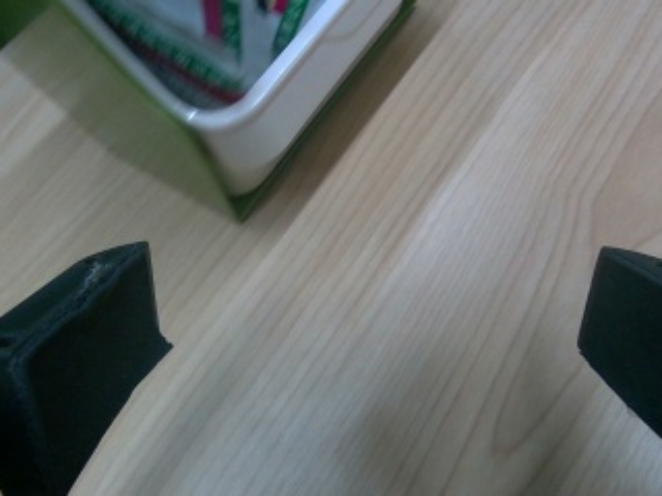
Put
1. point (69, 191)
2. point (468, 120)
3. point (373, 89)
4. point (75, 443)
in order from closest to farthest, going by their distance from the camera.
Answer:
point (75, 443) < point (468, 120) < point (373, 89) < point (69, 191)

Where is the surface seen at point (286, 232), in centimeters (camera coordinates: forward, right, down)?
(17.4, -1.7, -0.6)

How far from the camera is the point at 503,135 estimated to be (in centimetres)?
16.3

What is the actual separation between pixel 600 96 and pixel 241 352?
0.506ft

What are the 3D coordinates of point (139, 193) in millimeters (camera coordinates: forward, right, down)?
(217, -93, -27)

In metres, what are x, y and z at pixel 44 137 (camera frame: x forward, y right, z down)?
(0.276, -0.179, -0.069)

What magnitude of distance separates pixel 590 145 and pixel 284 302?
0.116 m

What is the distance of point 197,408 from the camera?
0.150m

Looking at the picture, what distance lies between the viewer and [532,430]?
11.5 cm

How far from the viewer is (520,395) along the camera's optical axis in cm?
12.0

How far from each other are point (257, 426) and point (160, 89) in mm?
102

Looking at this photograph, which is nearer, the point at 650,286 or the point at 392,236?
the point at 650,286

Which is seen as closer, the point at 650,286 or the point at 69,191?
the point at 650,286

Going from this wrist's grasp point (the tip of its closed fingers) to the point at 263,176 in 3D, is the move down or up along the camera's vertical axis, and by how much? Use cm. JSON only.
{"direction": "up", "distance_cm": 3.1}

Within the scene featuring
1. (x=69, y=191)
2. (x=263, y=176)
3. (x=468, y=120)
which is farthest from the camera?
(x=69, y=191)

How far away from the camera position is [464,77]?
0.600 ft

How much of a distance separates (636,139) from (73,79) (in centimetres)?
18.3

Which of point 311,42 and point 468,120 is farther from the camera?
point 468,120

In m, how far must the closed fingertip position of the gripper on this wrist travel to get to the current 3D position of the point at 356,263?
0.043

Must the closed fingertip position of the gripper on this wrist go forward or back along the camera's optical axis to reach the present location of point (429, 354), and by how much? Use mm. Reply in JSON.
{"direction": "forward", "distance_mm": 20}

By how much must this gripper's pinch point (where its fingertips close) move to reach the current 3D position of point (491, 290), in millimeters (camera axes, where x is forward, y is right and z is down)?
(23, 40, 5)

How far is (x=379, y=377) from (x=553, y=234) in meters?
0.069

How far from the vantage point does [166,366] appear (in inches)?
6.40

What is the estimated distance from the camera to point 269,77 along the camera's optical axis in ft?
0.396

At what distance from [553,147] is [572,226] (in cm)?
3.2

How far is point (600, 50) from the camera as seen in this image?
0.166 m

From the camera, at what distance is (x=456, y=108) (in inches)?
6.94
